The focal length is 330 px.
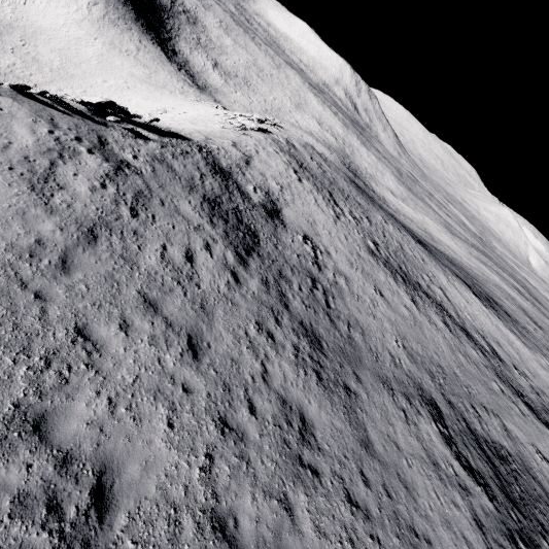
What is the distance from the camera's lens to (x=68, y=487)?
5.82m

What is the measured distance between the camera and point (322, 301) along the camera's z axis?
16.2 meters

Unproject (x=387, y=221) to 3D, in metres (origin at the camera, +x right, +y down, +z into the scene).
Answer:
(13.70, -6.37, 39.39)

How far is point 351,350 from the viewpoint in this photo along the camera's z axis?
14.7 metres

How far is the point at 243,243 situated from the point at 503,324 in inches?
1488

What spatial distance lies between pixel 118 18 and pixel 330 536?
8932 centimetres

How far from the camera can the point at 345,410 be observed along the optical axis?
11.7 metres

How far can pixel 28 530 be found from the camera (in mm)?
5182

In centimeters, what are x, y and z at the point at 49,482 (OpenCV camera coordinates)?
(-382, 354, 573)

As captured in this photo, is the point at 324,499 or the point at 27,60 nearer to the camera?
the point at 324,499

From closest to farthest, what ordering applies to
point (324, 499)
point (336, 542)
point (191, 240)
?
point (336, 542), point (324, 499), point (191, 240)

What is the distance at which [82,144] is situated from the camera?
43.9ft

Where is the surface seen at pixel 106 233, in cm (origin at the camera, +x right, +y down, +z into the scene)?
(-537, -133, 1064)

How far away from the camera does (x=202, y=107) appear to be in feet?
169

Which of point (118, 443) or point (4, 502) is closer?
point (4, 502)

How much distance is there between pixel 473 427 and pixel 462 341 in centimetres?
1042

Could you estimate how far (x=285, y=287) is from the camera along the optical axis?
14.9 metres

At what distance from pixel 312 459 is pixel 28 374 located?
23.8ft

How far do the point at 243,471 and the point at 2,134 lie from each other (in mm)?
12893

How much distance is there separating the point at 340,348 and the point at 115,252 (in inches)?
375

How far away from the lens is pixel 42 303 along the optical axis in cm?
782

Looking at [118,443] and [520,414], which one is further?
[520,414]

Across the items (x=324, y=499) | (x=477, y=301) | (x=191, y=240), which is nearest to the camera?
(x=324, y=499)
